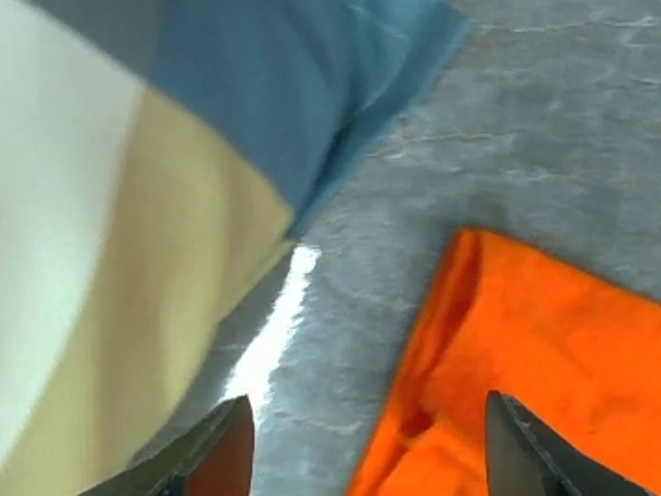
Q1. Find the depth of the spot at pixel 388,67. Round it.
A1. 29 cm

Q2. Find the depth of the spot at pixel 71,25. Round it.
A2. 17 cm

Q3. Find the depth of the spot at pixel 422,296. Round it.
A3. 29 cm

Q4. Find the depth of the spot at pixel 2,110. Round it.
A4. 16 cm

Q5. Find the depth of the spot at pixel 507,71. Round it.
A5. 29 cm

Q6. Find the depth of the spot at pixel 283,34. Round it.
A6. 24 cm

